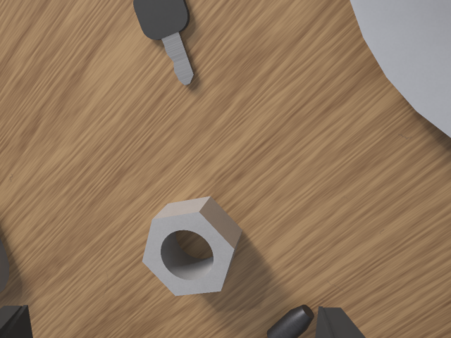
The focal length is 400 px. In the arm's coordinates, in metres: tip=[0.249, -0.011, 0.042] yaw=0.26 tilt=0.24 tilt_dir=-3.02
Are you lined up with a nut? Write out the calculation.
Nut: at (182, 265)
Where the gripper would land: (239, 201)
Error right in the image ≈ -0.025 m
Error up in the image ≈ -0.032 m
Image right, in the arm's axes = (cos(yaw), sin(yaw)) = (cos(0.26), sin(0.26)) = (0.966, 0.257)
Image up, in the arm's axes = (-sin(yaw), cos(yaw)) = (-0.257, 0.966)
Move = error right * image right + error up * image up = -0.025 * (0.966, 0.257) + (-0.032) * (-0.257, 0.966) = (-0.016, -0.037) m
Goal = tip + move = (0.249, -0.011) + (-0.016, -0.037) = (0.233, -0.048) m
Distance to move = sqrt((-0.016)^2 + (-0.037)^2) = 0.040 m
Lined up (within 0.02 m)? 0.040 >= 0.02, so no
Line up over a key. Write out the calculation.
Key: at (168, 29)
Where the gripper would land: (239, 201)
Error right in the image ≈ -0.033 m
Error up in the image ≈ 0.075 m
Image right, in the arm's axes = (cos(yaw), sin(yaw)) = (cos(0.26), sin(0.26)) = (0.966, 0.257)
Image up, in the arm's axes = (-sin(yaw), cos(yaw)) = (-0.257, 0.966)
Move = error right * image right + error up * image up = -0.033 * (0.966, 0.257) + 0.075 * (-0.257, 0.966) = (-0.051, 0.064) m
Goal = tip + move = (0.249, -0.011) + (-0.051, 0.064) = (0.198, 0.053) m
Distance to move = sqrt((-0.051)^2 + 0.064^2) = 0.082 m
Lined up before the move (within 0.02 m)? 0.082 >= 0.02, so no
